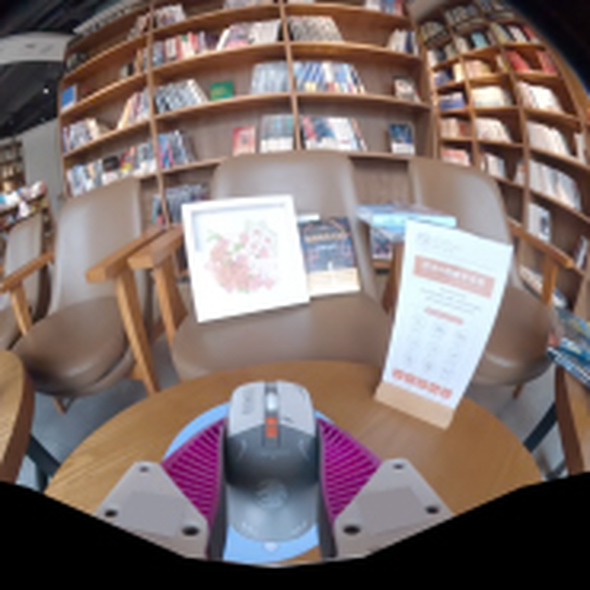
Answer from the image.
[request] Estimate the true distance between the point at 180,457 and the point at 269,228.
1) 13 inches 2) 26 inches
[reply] 2) 26 inches
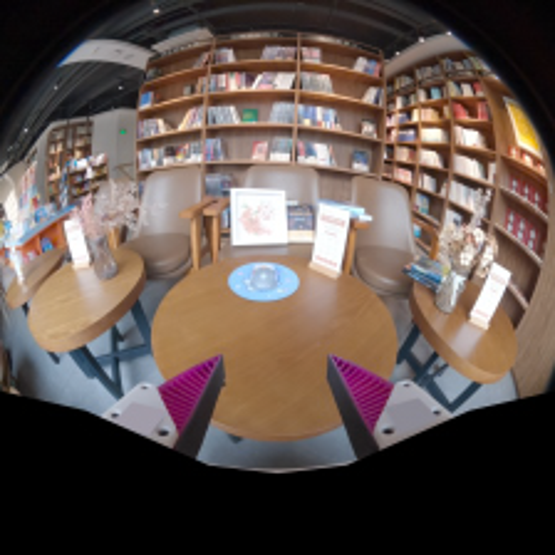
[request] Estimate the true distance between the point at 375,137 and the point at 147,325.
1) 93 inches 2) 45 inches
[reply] 1) 93 inches
